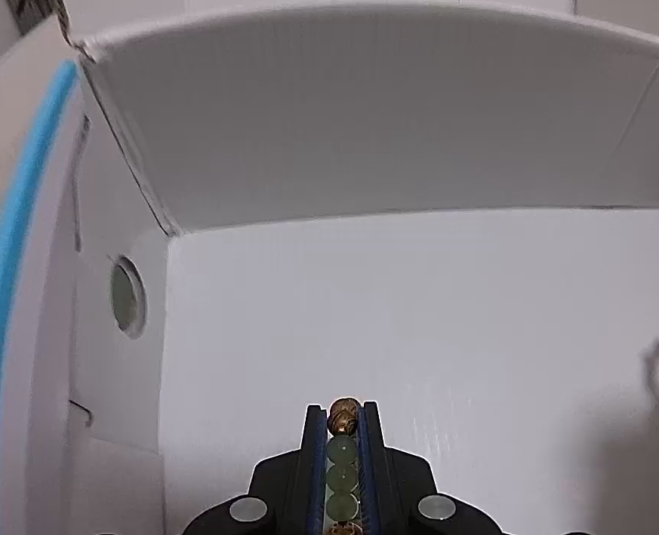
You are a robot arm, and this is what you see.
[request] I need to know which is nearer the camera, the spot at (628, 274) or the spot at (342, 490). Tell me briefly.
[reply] Going with the spot at (342, 490).
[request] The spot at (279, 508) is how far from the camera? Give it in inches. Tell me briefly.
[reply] Depth: 3 inches.
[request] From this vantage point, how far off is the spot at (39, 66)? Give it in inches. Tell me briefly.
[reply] Roughly 13 inches from the viewpoint.
